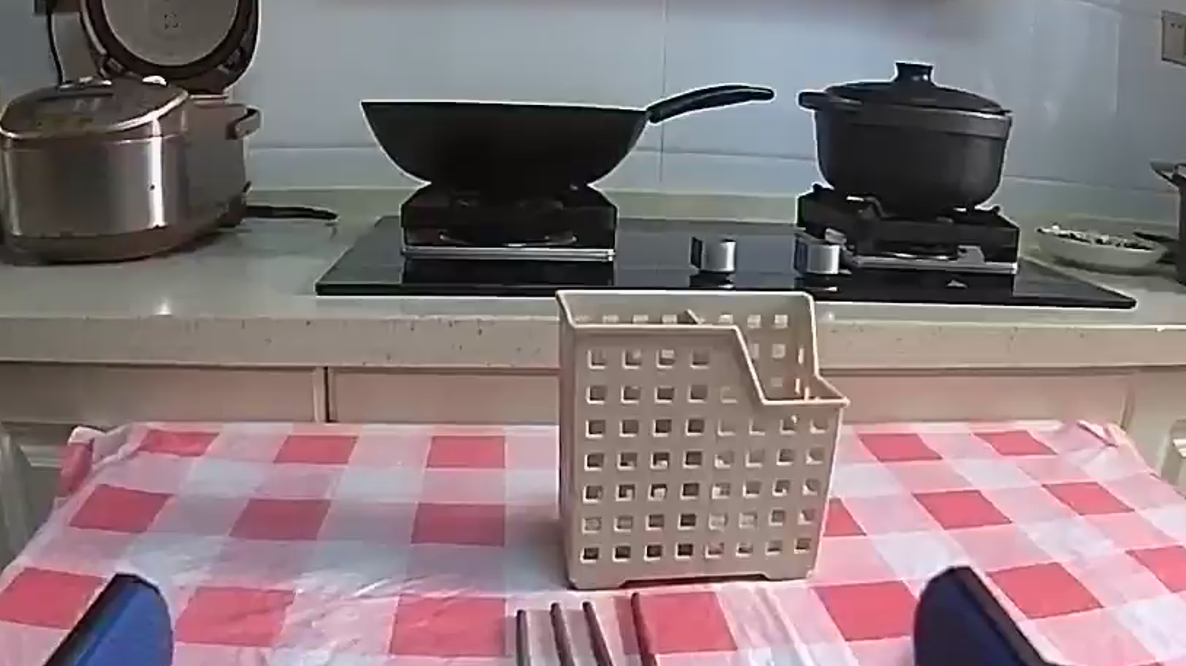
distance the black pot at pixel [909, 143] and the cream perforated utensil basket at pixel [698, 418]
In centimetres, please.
58.0 cm.
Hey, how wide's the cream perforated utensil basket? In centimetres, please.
14.8 cm.
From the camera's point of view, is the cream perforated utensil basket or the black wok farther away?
The black wok.
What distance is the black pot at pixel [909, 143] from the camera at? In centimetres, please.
88.4 cm.
